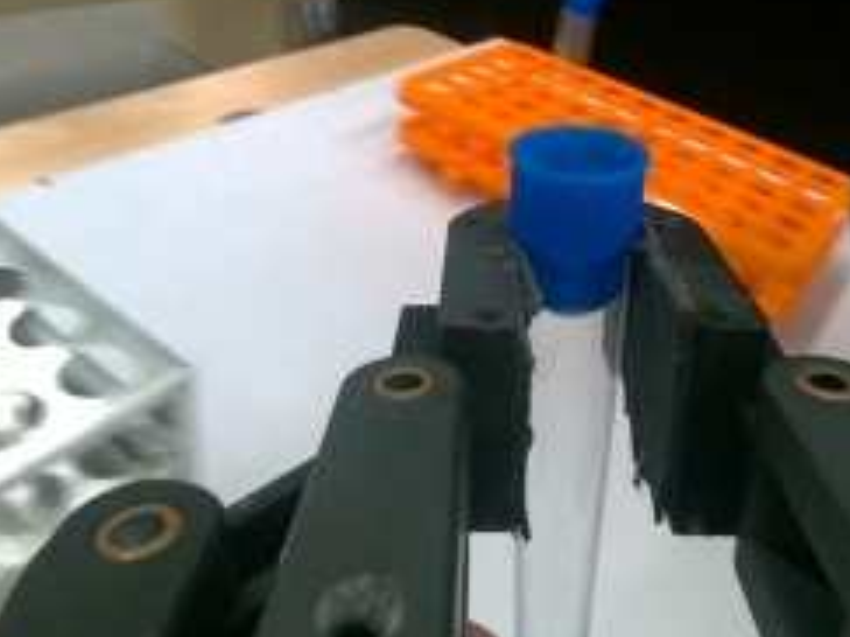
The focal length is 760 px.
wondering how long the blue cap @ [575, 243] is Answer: About 2.5 cm
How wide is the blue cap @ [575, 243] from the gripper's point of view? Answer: About 1.7 cm
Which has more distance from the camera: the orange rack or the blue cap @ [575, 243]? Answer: The orange rack
